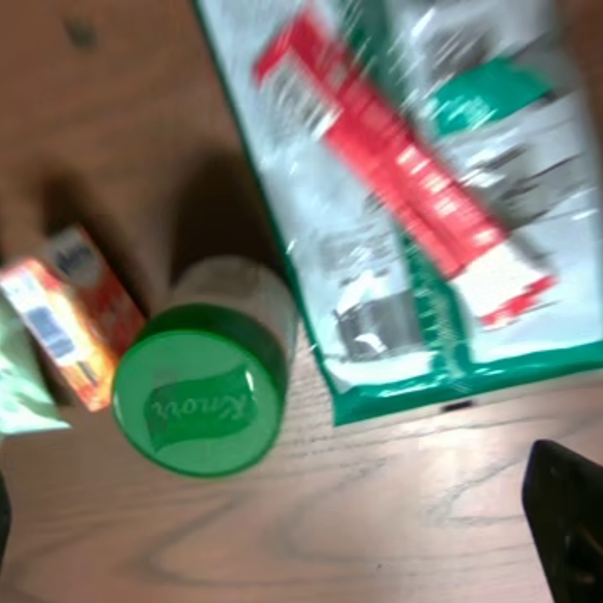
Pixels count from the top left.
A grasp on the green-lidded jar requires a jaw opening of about 59 mm.
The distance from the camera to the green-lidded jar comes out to 197 mm.
